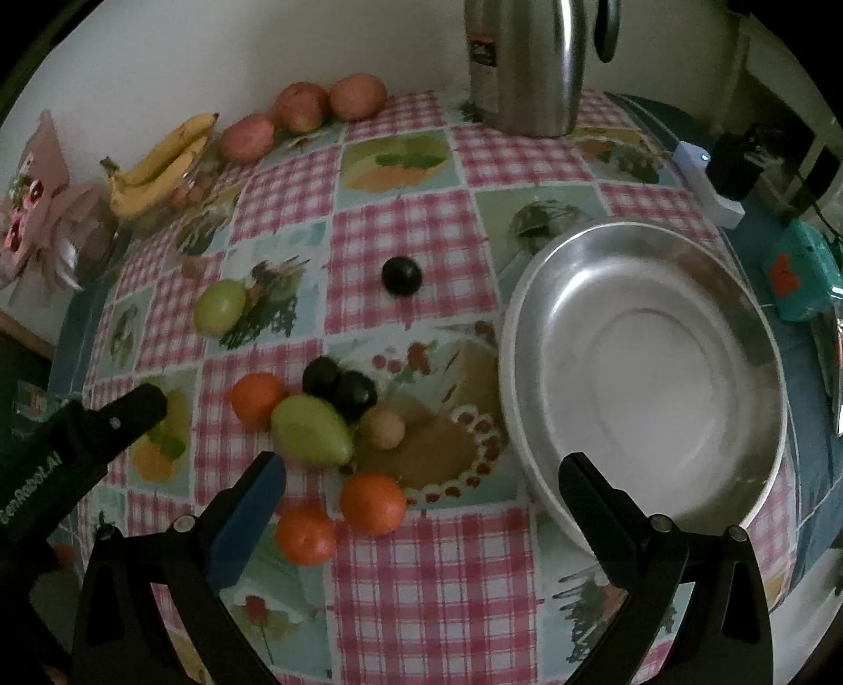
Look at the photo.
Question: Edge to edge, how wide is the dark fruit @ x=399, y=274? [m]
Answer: About 0.027 m across.

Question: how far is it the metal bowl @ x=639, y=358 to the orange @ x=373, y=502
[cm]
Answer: They're about 19.0 cm apart.

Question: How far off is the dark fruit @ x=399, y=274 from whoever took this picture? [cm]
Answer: Approximately 20.5 cm.

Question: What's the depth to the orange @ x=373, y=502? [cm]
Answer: Roughly 15.4 cm.

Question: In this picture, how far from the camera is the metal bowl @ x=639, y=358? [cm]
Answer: Around 18.3 cm.

